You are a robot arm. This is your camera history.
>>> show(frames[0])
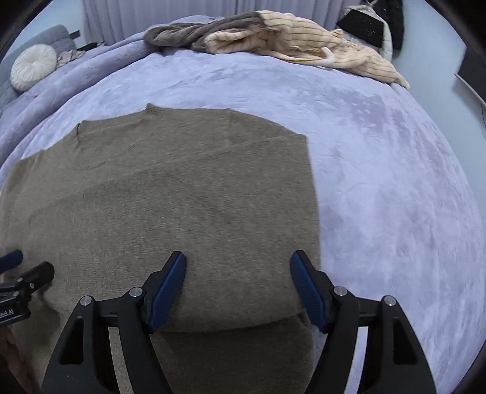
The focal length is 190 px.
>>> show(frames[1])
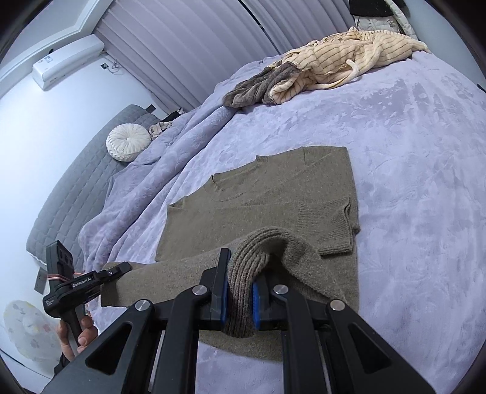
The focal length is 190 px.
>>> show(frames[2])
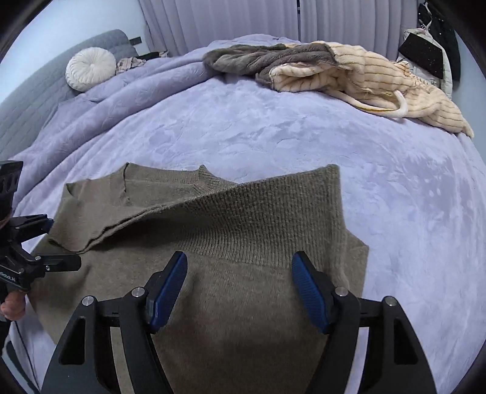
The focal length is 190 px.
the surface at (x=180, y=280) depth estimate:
10 cm.
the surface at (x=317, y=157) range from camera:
20 cm.
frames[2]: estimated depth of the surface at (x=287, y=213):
13 cm.
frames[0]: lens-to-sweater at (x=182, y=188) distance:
14 cm.
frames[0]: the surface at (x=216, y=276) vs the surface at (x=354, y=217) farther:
The surface at (x=354, y=217).
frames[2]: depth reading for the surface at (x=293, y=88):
31 cm.
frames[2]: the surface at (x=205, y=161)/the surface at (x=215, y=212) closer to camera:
The surface at (x=215, y=212).
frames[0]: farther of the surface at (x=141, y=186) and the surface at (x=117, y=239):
The surface at (x=141, y=186).
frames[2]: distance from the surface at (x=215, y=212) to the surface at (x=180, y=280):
6 cm.
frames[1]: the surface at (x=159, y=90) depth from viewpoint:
181 cm.
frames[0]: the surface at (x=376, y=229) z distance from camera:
14 cm.
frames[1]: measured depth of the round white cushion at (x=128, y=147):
118 cm.
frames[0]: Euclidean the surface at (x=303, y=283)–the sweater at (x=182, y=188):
11 cm.
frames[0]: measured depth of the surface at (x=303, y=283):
9 cm.
